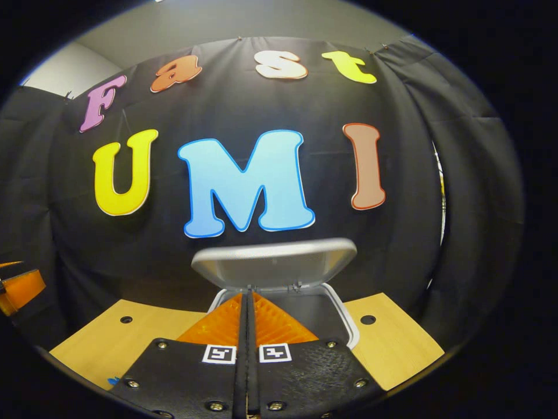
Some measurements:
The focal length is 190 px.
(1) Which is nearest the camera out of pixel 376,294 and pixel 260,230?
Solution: pixel 260,230
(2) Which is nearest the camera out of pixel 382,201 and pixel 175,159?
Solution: pixel 175,159
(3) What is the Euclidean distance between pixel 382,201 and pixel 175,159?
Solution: 64.4 cm
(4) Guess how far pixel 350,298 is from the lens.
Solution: 57.1 cm
